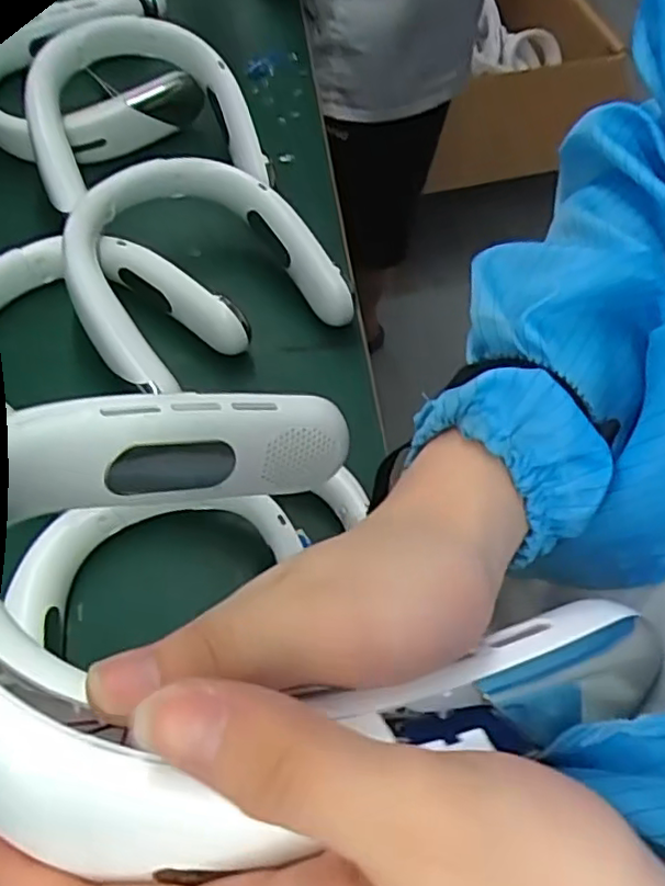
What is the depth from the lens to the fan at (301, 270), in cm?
56.6
